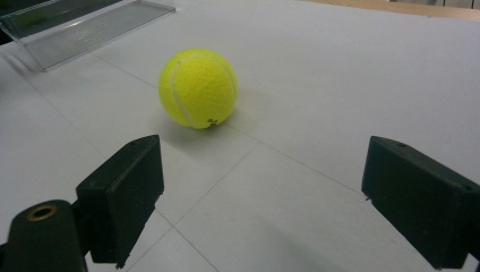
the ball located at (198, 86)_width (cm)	6.2
